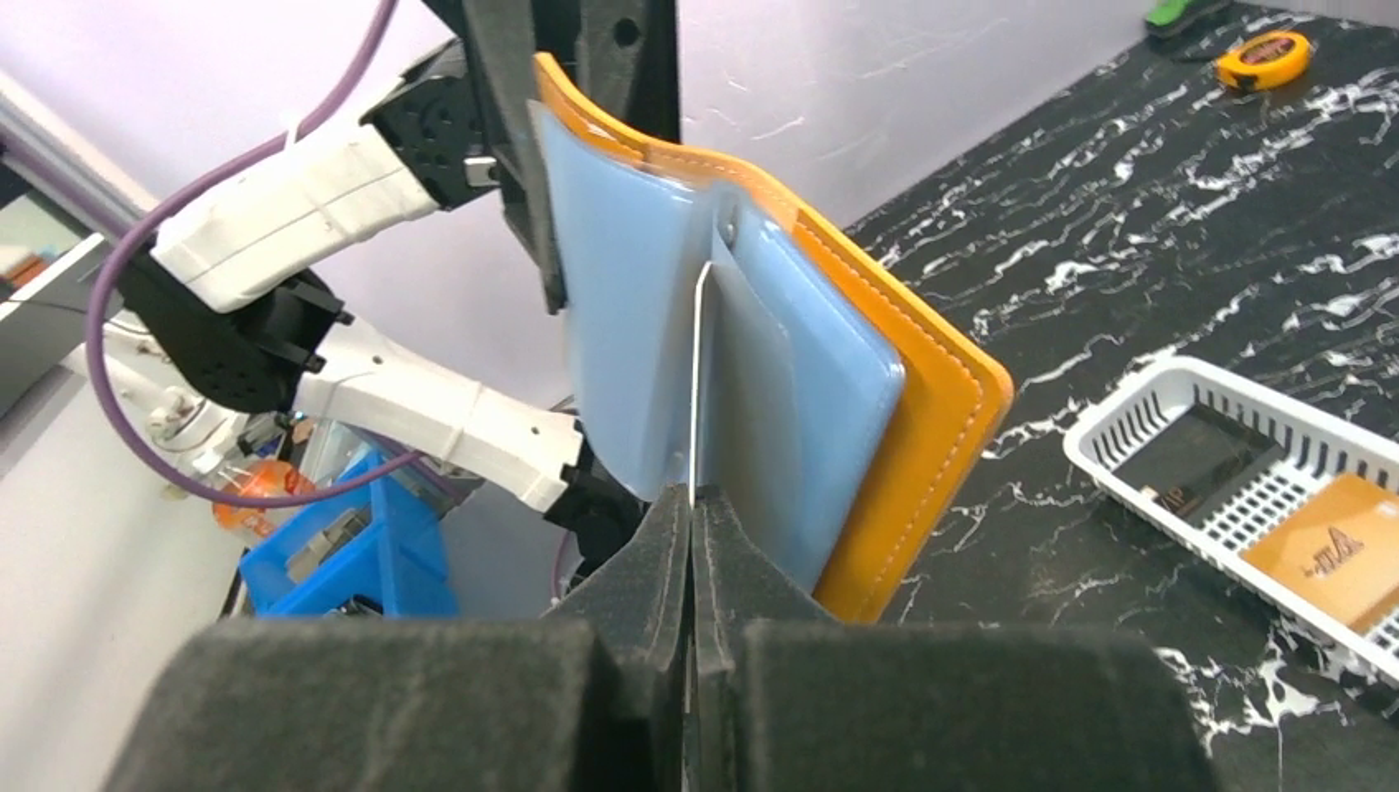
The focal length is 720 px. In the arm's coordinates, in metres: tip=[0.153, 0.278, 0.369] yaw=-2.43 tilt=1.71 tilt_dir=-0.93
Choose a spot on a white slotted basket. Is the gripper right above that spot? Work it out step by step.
White slotted basket: pixel (1328, 446)
Going straight down, the gripper lands: below the picture
Gap right in the picture ~ 0.233 m
Gap up in the picture ~ 0.180 m
Picture right, in the arm's axes = (cos(yaw), sin(yaw)) = (cos(-2.43), sin(-2.43)) = (-0.757, -0.653)
Picture up, in the arm's axes = (-sin(yaw), cos(yaw)) = (0.653, -0.757)
Move = gap right * picture right + gap up * picture up = 0.233 * (-0.757, -0.653) + 0.180 * (0.653, -0.757) = (-0.059, -0.288) m
New position = tip + move = (0.153, 0.278) + (-0.059, -0.288) = (0.094, -0.010) m
Length of the move = sqrt((-0.059)**2 + (-0.288)**2) = 0.294 m
Lined up (within 0.02 m)? 0.294 >= 0.02, so no
